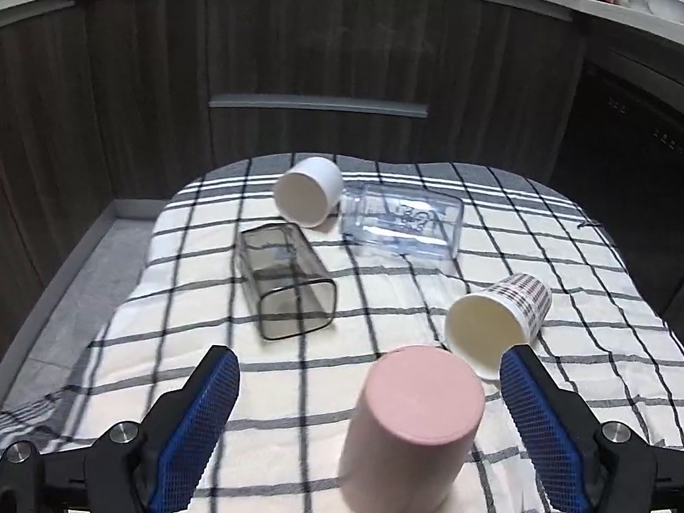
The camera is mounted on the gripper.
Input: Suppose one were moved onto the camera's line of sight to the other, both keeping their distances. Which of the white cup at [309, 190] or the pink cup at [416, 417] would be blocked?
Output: the white cup
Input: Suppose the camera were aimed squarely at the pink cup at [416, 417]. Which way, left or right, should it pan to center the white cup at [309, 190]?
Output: left
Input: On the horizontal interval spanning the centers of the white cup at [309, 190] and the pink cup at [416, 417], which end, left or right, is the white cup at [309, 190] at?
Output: left
